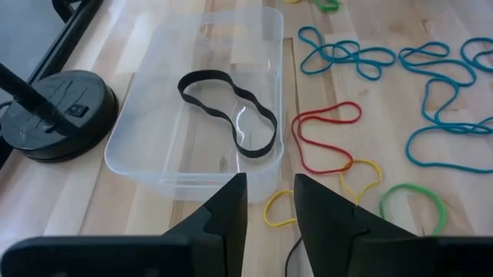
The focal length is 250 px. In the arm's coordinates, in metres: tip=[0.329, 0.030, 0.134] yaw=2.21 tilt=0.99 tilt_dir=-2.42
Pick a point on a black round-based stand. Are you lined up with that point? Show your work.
Black round-based stand: at (58, 118)
Where the gripper would land, going straight down: (281, 252)
Gap right in the image ≈ -0.243 m
Gap up in the image ≈ 0.142 m
Image right, in the arm's axes = (cos(yaw), sin(yaw)) = (cos(2.21), sin(2.21)) = (-0.597, 0.803)
Image up, in the arm's axes = (-sin(yaw), cos(yaw)) = (-0.803, -0.597)
Move = gap right * image right + gap up * image up = -0.243 * (-0.597, 0.803) + 0.142 * (-0.803, -0.597) = (0.031, -0.280) m
Target = tip + move = (0.329, 0.030) + (0.031, -0.280) = (0.360, -0.250) m
Length of the move = sqrt(0.031^2 + (-0.280)^2) = 0.282 m
Lined up (within 0.02 m)? 0.282 >= 0.02, so no
